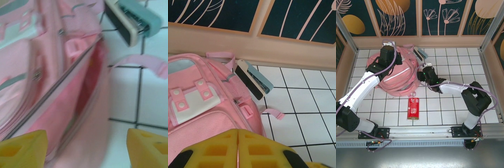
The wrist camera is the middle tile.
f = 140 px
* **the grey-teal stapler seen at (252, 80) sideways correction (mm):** right: 50
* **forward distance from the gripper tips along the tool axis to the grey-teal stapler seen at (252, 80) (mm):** 338
